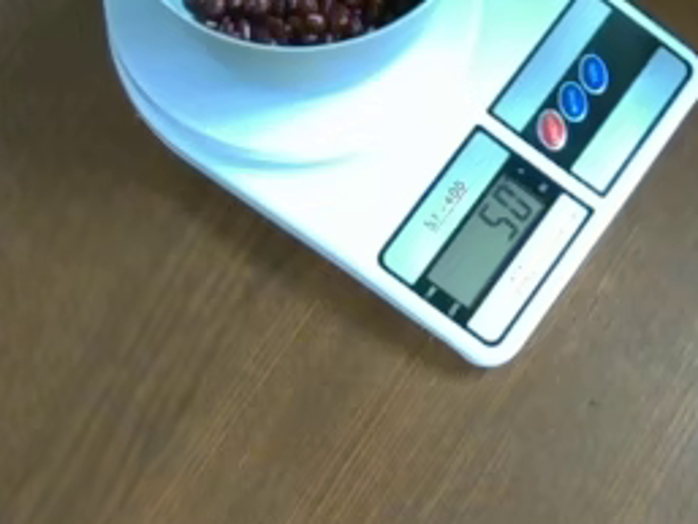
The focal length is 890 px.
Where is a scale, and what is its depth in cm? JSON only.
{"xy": [449, 169], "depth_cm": 33.1}
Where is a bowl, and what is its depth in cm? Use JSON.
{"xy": [340, 69], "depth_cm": 29.2}
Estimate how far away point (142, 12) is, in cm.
31.6
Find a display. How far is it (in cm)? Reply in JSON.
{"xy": [503, 218], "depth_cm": 33.1}
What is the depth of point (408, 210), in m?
0.33
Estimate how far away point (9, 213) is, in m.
0.35
